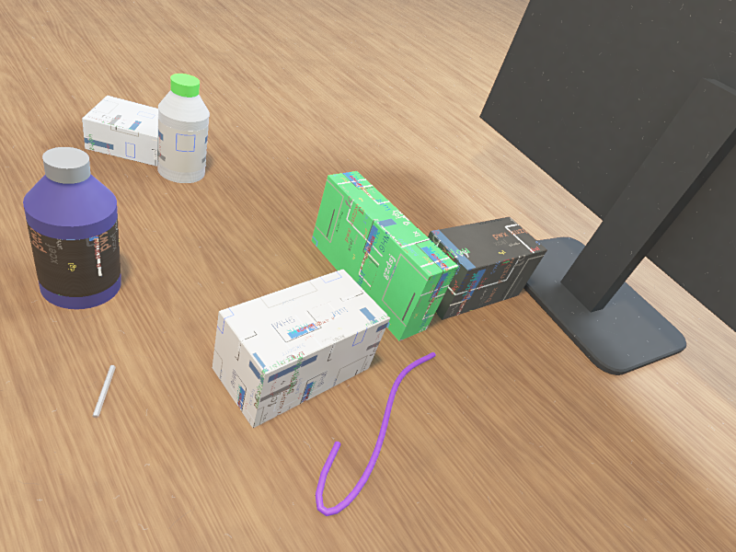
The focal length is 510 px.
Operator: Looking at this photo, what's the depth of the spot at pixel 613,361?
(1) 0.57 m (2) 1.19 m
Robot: 1
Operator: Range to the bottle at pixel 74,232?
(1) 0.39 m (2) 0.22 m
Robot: 1
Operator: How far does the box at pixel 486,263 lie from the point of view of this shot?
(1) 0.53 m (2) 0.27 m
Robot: 1
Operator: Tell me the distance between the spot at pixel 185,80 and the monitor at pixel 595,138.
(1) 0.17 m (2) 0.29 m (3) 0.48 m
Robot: 3
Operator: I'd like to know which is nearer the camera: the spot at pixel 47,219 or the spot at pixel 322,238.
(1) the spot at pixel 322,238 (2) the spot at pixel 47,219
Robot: 2
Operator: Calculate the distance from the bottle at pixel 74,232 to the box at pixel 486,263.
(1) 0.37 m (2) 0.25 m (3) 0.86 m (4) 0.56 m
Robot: 1
